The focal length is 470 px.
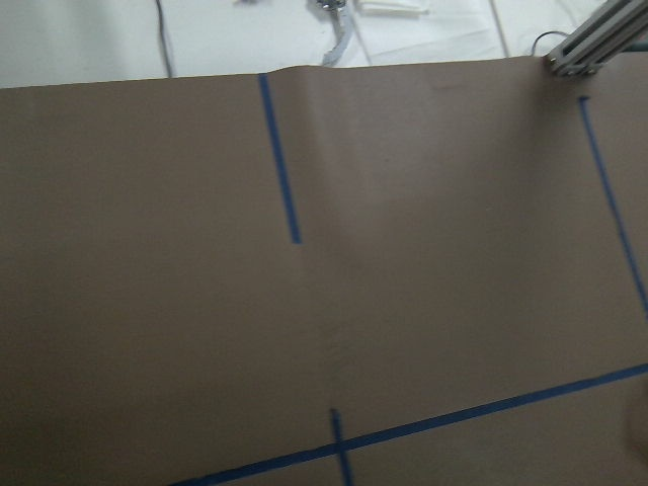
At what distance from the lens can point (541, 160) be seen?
22.37 inches

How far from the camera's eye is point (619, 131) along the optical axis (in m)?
0.600

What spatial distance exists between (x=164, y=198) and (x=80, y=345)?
0.518 feet

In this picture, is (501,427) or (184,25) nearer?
(501,427)

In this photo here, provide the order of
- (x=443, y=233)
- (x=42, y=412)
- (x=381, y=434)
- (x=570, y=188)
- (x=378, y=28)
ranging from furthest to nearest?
(x=378, y=28), (x=570, y=188), (x=443, y=233), (x=381, y=434), (x=42, y=412)

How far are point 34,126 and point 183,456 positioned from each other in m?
0.347

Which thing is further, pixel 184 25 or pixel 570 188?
pixel 184 25

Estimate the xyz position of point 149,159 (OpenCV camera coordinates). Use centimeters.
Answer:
(-17.7, -8.7, 47.5)

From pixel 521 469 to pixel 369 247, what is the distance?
0.282 meters

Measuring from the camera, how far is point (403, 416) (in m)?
0.478

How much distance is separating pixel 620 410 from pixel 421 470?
0.245m

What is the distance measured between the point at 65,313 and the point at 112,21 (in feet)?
1.268

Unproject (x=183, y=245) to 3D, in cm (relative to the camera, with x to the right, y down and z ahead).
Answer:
(-13.9, 0.0, 46.7)

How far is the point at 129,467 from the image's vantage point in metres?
0.422

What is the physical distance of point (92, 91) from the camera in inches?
18.72

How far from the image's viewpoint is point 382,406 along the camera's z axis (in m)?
0.476

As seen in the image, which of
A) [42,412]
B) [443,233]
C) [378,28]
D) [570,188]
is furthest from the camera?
[378,28]

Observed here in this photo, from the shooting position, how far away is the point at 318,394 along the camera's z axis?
46.6cm

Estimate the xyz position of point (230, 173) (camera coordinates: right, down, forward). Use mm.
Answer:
(-98, -75, 489)

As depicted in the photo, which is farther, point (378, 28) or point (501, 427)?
point (378, 28)

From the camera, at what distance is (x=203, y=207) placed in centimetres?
47.7

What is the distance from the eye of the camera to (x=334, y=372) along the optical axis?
0.473 m

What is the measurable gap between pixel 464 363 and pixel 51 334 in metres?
0.408
